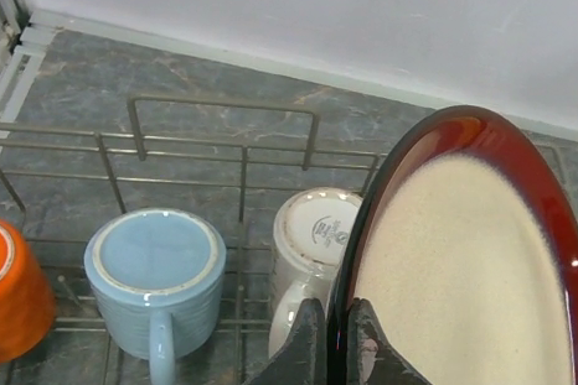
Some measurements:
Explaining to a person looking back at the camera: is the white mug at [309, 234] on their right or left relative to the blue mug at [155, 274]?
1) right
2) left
2

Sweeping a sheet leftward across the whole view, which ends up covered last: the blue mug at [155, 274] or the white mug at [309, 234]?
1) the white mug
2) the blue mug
2

